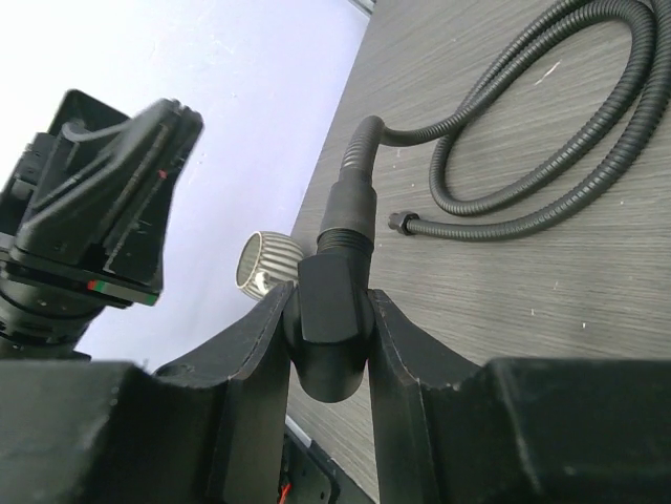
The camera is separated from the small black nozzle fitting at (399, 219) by 15.6 inches.
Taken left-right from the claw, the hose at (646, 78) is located 7.7 inches right.
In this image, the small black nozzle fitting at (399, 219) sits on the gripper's right.
